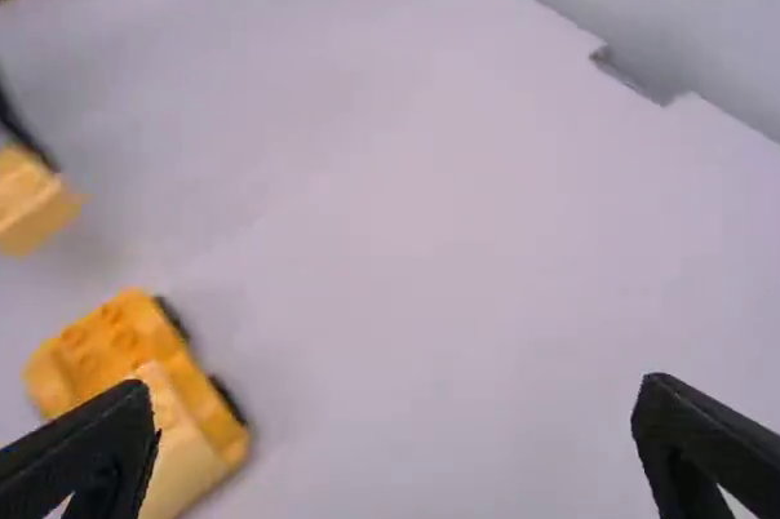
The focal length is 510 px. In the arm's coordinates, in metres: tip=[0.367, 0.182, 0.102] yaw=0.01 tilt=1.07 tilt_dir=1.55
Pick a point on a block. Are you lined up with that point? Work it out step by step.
Block: pixel (25, 202)
Spot straight below the gripper: (381, 498)
Gap right in the picture ≈ -0.138 m
Gap up in the picture ≈ 0.090 m
Picture right, in the arm's axes = (cos(yaw), sin(yaw)) = (cos(0.01), sin(0.01)) = (1.000, 0.010)
Picture up, in the arm's axes = (-sin(yaw), cos(yaw)) = (-0.010, 1.000)
Move = gap right × picture right + gap up × picture up = -0.138 × (1.000, 0.010) + 0.090 × (-0.010, 1.000) = (-0.139, 0.089) m
Goal = tip + move = (0.367, 0.182) + (-0.139, 0.089) = (0.228, 0.271) m
Length of the move = √((-0.139)² + 0.089²) = 0.165 m
Lined up (within 0.02 m)? 0.165 ≥ 0.02, so no
